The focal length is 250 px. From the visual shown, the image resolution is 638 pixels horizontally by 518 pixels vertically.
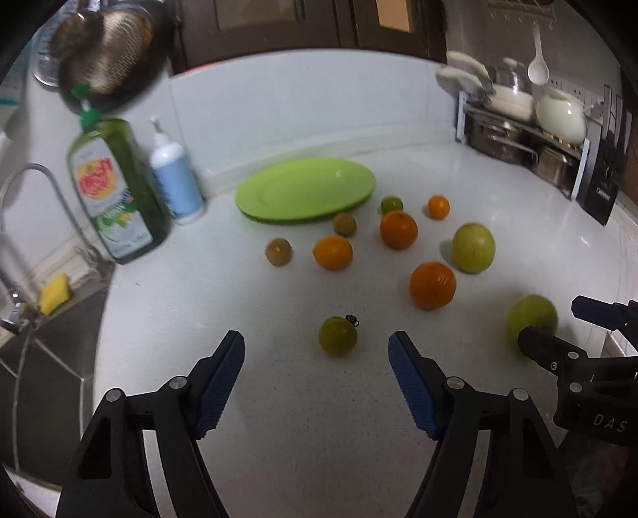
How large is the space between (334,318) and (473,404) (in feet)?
0.407

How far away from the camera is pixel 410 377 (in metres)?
0.083

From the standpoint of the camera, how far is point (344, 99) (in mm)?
419

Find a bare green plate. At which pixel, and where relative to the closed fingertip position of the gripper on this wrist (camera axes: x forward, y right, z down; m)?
[305,187], offset (0.251, -0.016, -0.169)

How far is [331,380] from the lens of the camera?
0.537ft

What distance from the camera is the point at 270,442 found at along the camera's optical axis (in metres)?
0.133

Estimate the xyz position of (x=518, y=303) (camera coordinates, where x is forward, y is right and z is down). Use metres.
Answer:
(0.143, 0.161, 0.026)

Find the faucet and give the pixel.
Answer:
(62,199)

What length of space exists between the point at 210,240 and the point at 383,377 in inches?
10.82

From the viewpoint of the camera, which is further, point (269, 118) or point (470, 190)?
point (269, 118)

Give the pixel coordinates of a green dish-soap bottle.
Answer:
(116, 191)

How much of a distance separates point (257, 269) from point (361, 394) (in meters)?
0.167

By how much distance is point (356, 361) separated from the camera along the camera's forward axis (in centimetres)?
17.3

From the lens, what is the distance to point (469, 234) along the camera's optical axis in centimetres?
19.9

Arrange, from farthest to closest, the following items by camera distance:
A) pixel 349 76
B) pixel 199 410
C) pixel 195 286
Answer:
pixel 349 76, pixel 195 286, pixel 199 410

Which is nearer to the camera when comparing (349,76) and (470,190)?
(470,190)

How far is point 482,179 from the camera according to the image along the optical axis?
386 millimetres

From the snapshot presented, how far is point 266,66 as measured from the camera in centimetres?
31.9

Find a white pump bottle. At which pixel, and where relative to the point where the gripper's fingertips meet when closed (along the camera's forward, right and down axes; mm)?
(176, 179), offset (173, -207, -170)

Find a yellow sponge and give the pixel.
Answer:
(56, 293)

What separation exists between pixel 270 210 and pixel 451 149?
21.19 inches

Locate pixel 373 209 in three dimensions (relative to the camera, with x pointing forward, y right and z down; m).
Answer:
(0.322, 0.079, -0.083)

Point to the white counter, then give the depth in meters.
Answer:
[319,418], 0.143 meters
